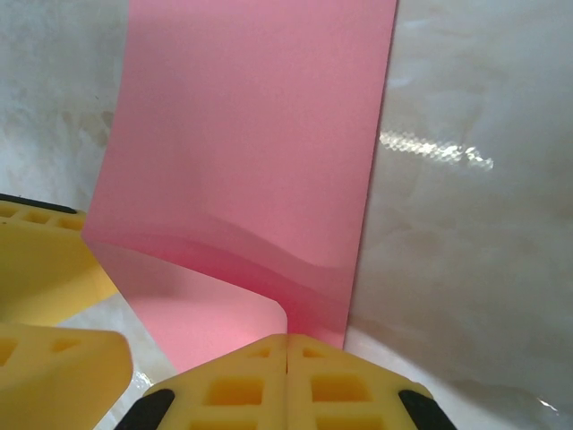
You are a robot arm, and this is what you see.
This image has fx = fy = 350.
The Euclidean distance from the gripper fingertips to the pink paper at (x=235, y=174) is 6 cm.
